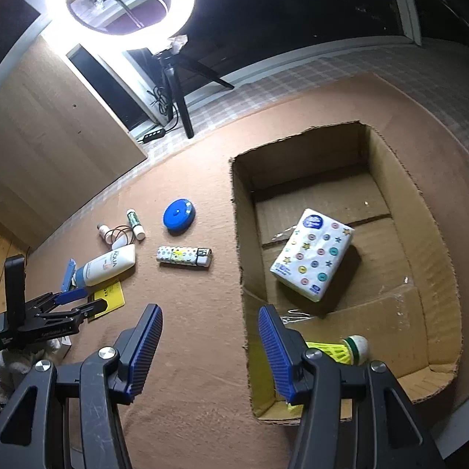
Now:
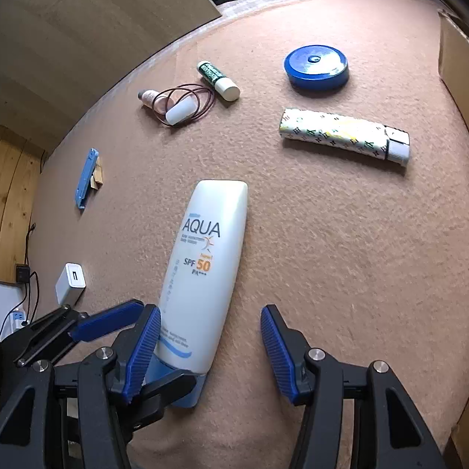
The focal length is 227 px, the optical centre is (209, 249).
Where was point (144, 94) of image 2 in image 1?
[100, 228]
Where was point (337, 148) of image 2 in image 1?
[178, 264]
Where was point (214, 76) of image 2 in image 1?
[133, 224]
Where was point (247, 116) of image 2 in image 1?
[147, 249]
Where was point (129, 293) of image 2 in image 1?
[97, 343]
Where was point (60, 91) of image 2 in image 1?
[43, 205]
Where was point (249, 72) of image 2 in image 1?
[151, 219]
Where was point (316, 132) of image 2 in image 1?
[169, 258]
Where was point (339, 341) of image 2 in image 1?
[182, 348]
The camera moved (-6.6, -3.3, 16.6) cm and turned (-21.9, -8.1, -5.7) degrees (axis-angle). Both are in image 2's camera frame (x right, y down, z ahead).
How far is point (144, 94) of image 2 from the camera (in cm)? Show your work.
In image 1: (100, 228)
Lens distortion: too large to triangulate
Depth ≈ 19.6 cm
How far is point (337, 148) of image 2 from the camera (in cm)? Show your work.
In image 1: (178, 264)
Lens distortion: too large to triangulate
Depth ≈ 10.5 cm
